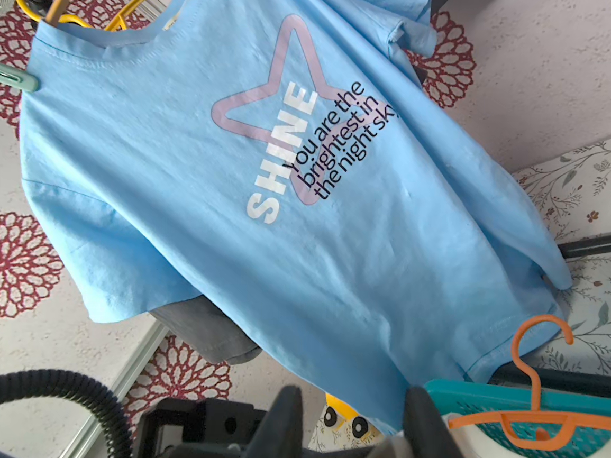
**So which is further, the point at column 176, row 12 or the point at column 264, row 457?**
the point at column 176, row 12

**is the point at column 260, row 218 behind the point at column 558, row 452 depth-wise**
yes

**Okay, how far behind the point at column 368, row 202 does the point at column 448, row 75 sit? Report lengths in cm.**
18.2 cm

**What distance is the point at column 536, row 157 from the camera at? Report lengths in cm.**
61.2 cm

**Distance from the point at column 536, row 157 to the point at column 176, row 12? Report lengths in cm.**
62.0 cm

